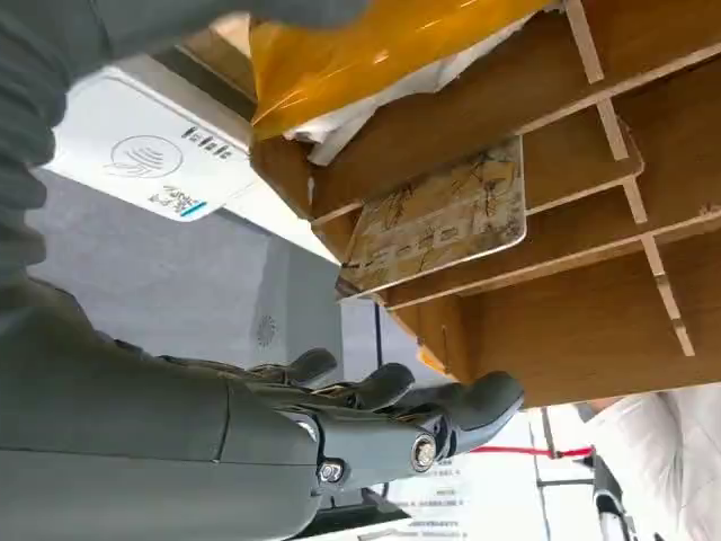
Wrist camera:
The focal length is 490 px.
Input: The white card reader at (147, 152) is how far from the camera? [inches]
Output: About 8.4 inches.
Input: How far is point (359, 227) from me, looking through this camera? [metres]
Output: About 0.153 metres.
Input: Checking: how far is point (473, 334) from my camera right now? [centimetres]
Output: About 25.1 centimetres.
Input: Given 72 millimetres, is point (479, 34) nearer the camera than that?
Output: No.
